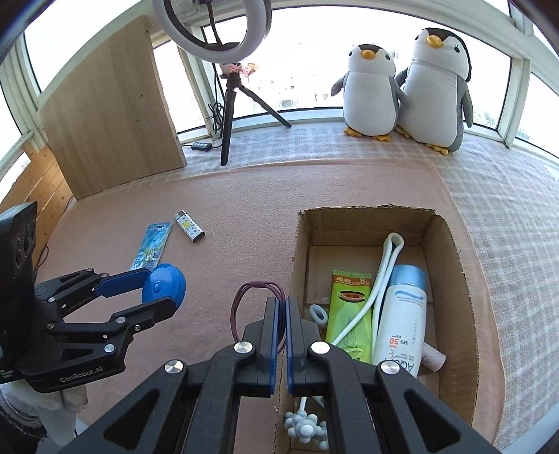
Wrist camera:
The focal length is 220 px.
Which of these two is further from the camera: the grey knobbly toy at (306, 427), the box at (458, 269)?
Probably the box.
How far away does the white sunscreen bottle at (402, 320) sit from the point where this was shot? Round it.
Somewhere near 6 in.
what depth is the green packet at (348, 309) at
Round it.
Its depth is about 8 in.
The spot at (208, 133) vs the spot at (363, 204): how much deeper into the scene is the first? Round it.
About 9 in.
